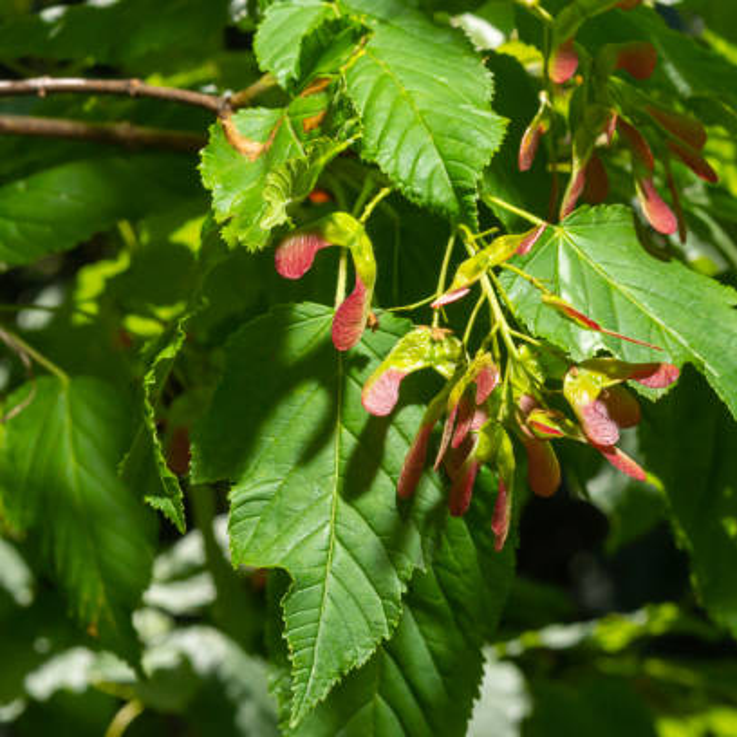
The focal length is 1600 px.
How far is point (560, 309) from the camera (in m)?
0.284
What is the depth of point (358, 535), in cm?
29.4
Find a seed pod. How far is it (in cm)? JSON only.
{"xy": [407, 363], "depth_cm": 28.5}
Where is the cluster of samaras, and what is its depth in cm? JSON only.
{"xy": [483, 380], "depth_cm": 27.9}
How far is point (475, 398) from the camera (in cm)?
28.2
